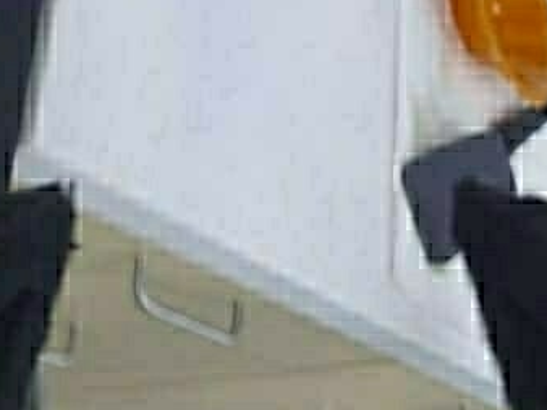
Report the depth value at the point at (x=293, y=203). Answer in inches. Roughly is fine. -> About 25 in.
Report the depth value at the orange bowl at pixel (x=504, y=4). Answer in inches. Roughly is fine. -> About 38 in.
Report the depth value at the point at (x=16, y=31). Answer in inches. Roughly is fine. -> About 18 in.
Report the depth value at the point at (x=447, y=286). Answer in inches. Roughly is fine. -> About 30 in.
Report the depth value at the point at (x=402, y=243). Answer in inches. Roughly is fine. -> About 29 in.
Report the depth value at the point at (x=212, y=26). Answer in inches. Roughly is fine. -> About 23 in.
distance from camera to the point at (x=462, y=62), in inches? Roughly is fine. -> Around 34 in.
